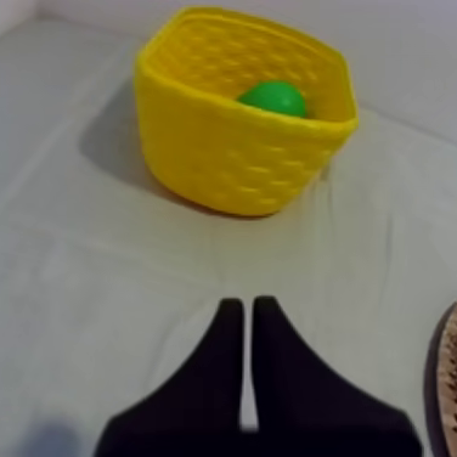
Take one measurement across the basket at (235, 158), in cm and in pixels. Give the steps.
Physical size ≈ 18.3 cm
Opposite edges: (134, 84), (343, 145)
Size in the image = √((343 − 134)² + (145 − 84)²) = 218 px
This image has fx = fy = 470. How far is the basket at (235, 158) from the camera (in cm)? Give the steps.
Depth = focal length × physical size / size in the image = 470 × 18.3 / 218 = 39.5 cm
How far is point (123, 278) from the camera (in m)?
0.36
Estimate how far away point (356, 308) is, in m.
0.40
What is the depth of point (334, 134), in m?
0.37
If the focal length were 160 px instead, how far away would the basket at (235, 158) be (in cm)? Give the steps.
Depth = focal length × physical size / size in the image = 160 × 18.3 / 218 = 13.4 cm
